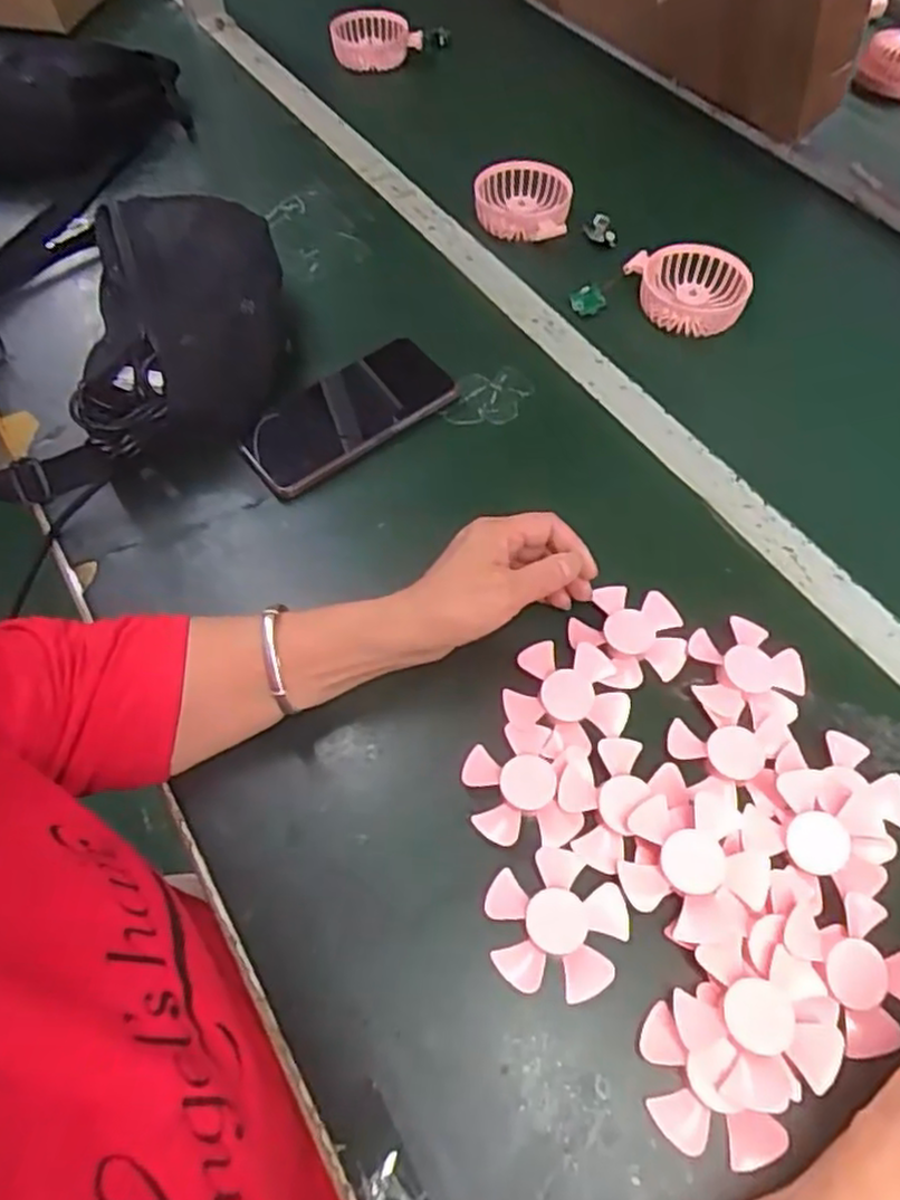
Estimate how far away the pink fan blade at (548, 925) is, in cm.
39.8
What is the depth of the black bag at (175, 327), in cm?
59.2
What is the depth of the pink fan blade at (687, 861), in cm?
39.8
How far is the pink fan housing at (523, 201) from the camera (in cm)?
72.5
